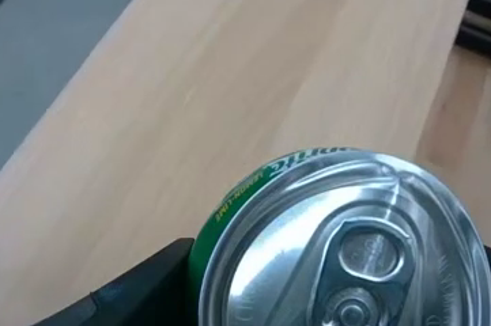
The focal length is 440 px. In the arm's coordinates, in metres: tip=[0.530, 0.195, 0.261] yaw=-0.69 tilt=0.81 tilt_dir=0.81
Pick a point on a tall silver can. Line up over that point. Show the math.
Tall silver can: at (342, 273)
Going straight down, the gripper lands at: (330, 260)
Offset right in the image ~ -0.003 m
Offset up in the image ~ -0.012 m
Image right, in the arm's axes = (cos(yaw), sin(yaw)) = (cos(-0.69), sin(-0.69)) = (0.771, -0.637)
Image up, in the arm's axes = (-sin(yaw), cos(yaw)) = (0.637, 0.771)
Move = offset right * image right + offset up * image up = -0.003 * (0.771, -0.637) + (-0.012) * (0.637, 0.771) = (-0.010, -0.007) m
Goal = tip + move = (0.530, 0.195) + (-0.010, -0.007) = (0.520, 0.188) m
Distance to move = sqrt((-0.010)**2 + (-0.007)**2) = 0.012 m
Already lined up (within 0.02 m)? 0.012 < 0.02, so yes
